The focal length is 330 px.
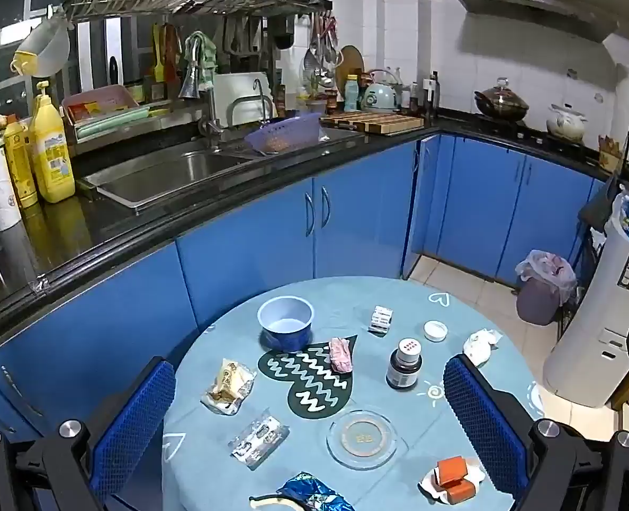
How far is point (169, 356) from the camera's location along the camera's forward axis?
0.543 metres

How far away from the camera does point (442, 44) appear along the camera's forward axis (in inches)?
66.26

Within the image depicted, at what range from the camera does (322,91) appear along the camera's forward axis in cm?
140.2

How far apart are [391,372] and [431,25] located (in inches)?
85.50

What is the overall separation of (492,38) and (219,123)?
175.9 centimetres

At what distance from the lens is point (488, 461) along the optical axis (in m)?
0.069

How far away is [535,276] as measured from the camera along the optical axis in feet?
4.244

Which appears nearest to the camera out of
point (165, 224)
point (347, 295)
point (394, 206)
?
point (165, 224)

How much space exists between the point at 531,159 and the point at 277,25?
1.271m

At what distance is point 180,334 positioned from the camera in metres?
0.556

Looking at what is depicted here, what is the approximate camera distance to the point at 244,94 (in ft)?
3.425

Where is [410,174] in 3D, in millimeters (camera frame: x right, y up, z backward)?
(405, 344, -1314)

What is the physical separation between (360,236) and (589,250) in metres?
1.159

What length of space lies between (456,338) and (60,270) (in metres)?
0.624

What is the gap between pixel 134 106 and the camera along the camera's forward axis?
28.09 inches

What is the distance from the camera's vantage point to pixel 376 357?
0.480 metres

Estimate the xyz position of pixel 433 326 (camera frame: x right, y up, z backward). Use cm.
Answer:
(20.2, -11.8, -52.0)

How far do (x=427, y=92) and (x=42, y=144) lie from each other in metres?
1.891

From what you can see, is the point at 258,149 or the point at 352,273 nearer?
the point at 258,149

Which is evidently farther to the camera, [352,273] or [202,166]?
[352,273]

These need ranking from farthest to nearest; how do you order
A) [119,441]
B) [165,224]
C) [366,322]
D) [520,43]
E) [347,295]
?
[520,43] → [347,295] → [366,322] → [165,224] → [119,441]

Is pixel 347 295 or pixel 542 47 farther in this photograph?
pixel 542 47

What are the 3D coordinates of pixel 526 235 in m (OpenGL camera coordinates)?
(1.101, 0.115, -1.446)
